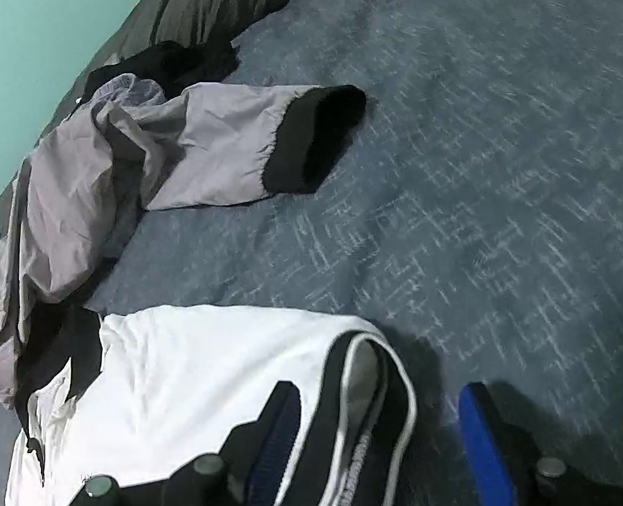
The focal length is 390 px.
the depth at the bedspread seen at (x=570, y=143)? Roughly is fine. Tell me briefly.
The camera is separated from the bedspread seen at (x=570, y=143) by 5 inches.

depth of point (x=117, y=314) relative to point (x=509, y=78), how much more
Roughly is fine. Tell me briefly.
In this image, point (x=117, y=314) is behind point (x=509, y=78) by roughly 6 inches.

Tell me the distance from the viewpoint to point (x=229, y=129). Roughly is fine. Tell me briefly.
From the lens, point (x=229, y=129) is about 13 inches away.

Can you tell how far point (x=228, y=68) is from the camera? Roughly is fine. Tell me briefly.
From the viewpoint of this photo, point (x=228, y=68) is 21 inches away.

